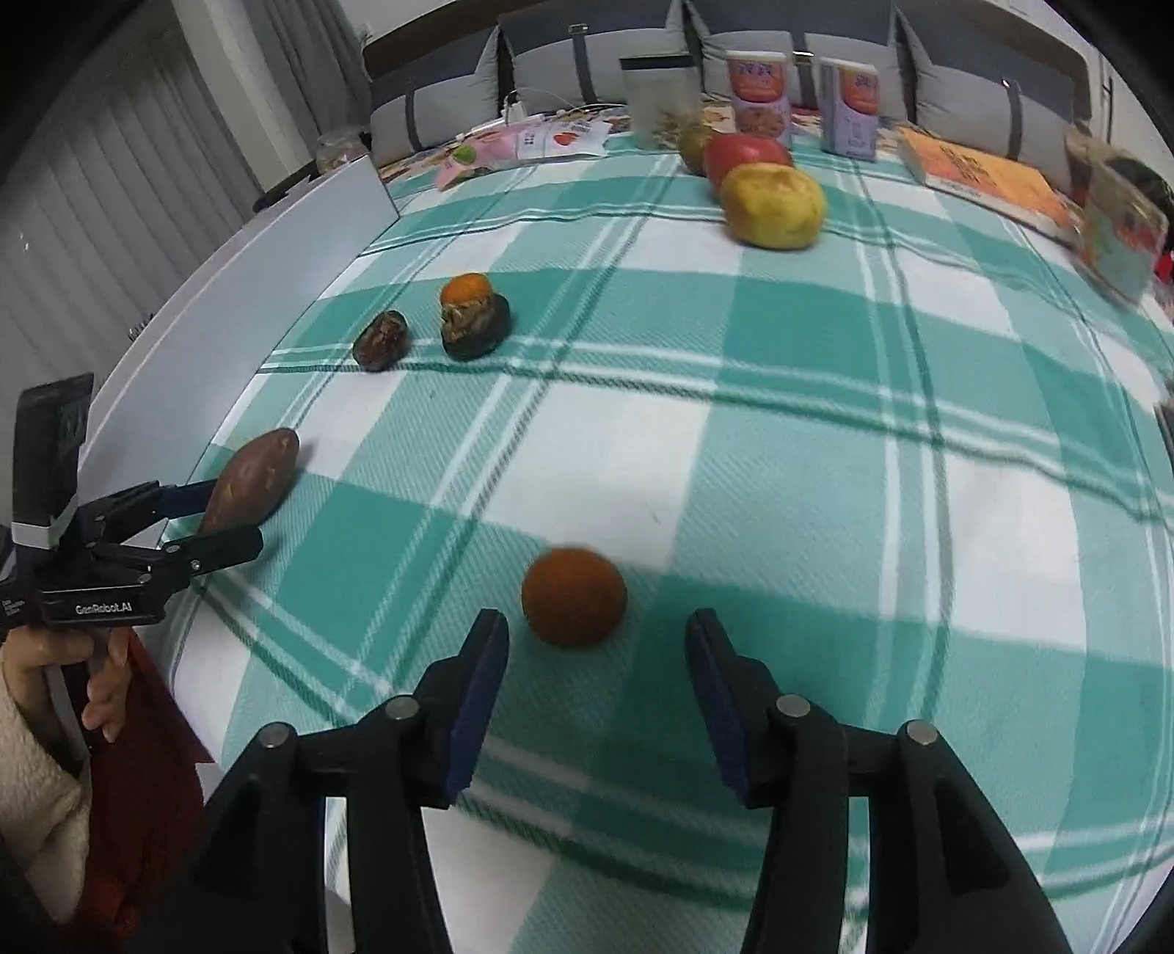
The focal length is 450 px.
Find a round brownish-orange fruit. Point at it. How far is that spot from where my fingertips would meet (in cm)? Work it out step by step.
Where the fingertips would meet: at (597, 629), depth ≈ 12.9 cm
Round brownish-orange fruit: at (572, 591), depth ≈ 12.9 cm
Ahead = object depth - fingertip depth = 12.9 - 12.9 = 0.0 cm
Right of the fingertips ≈ -0.7 cm
Down from the fingertips ≈ -1.2 cm
Total distance = √(ahead² + right² + down²) = √(0.0² + (-0.7)² + (-1.2)²) = 1.4 cm
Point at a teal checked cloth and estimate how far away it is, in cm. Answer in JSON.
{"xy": [886, 445], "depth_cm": 15.0}
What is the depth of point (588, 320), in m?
0.222
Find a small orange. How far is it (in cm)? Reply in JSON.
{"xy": [470, 286], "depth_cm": 23.7}
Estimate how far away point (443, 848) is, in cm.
11.0
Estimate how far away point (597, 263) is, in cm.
25.3
